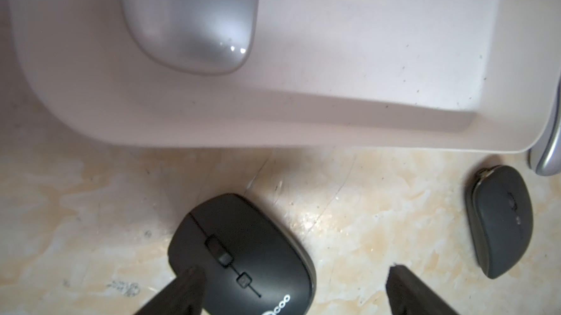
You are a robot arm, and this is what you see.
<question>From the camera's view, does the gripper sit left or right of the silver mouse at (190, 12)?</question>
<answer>right</answer>
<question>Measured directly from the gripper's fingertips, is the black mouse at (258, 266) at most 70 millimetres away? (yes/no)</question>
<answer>yes</answer>
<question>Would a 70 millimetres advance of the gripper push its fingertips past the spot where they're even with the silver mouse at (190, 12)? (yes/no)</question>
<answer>yes</answer>
